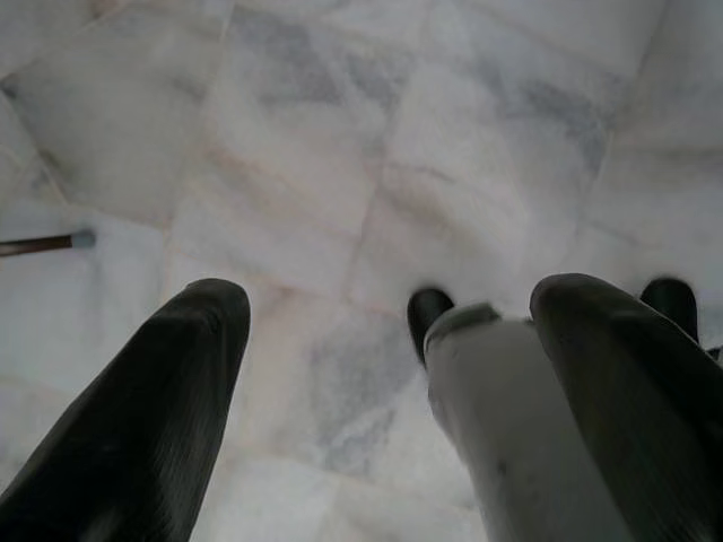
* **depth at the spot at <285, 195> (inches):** 25
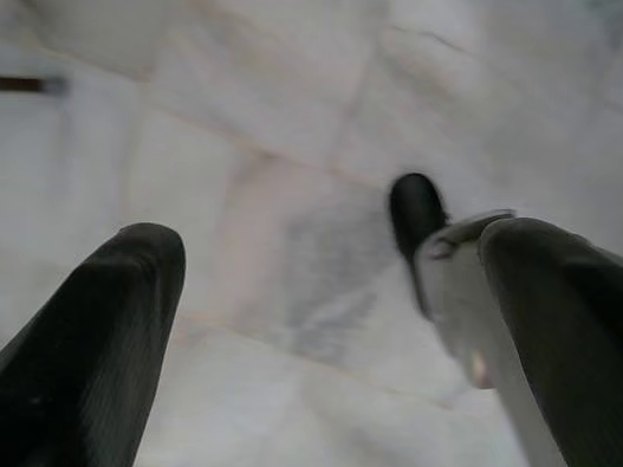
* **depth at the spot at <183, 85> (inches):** 25
